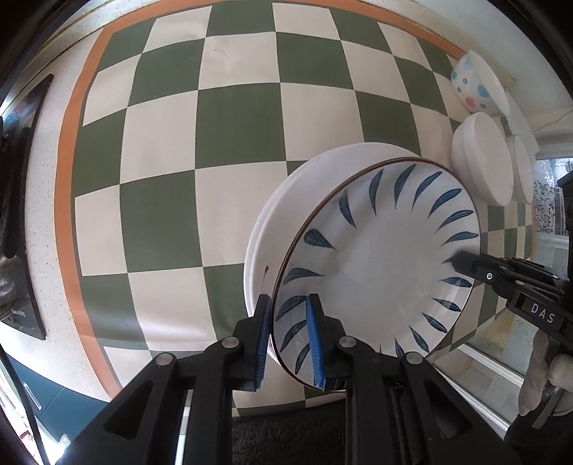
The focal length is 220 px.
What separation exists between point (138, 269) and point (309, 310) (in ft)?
0.494

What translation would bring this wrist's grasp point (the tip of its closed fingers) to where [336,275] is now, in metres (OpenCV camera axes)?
(0.032, -0.013, 0.011)

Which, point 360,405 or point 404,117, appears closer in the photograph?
point 360,405

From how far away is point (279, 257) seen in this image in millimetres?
121

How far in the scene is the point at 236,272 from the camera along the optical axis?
0.563 ft

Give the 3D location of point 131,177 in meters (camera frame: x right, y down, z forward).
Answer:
(-0.135, -0.056, 0.149)

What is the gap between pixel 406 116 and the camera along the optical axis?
184 mm

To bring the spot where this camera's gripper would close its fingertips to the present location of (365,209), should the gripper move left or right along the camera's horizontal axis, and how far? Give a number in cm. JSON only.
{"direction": "right", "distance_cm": 4.9}

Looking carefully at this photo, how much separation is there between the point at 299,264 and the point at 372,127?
154 millimetres

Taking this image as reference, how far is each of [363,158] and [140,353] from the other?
25.7cm

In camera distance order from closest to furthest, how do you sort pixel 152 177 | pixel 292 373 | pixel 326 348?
1. pixel 326 348
2. pixel 292 373
3. pixel 152 177

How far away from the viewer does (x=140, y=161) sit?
149mm

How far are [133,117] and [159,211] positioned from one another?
0.101 metres

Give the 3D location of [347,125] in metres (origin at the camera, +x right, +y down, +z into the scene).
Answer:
(0.054, -0.107, 0.175)

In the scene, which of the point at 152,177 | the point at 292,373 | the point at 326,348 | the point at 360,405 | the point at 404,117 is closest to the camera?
the point at 360,405

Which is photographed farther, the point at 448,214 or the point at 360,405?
the point at 448,214

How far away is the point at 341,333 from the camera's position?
0.083 m

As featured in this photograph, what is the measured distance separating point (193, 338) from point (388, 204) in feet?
0.627

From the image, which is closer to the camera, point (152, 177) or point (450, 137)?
point (152, 177)

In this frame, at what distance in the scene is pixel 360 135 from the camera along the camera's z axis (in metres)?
0.178

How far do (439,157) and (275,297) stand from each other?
0.782 feet

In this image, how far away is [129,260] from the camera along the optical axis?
6.10 inches

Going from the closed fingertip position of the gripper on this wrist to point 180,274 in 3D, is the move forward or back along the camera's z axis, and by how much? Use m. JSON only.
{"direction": "forward", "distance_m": 0.034}

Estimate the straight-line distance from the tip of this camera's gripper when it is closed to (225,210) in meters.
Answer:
0.085

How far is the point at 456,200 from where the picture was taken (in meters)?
0.129

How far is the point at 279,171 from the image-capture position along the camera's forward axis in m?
0.170

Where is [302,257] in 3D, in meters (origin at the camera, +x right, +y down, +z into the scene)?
(0.008, 0.008, 0.124)
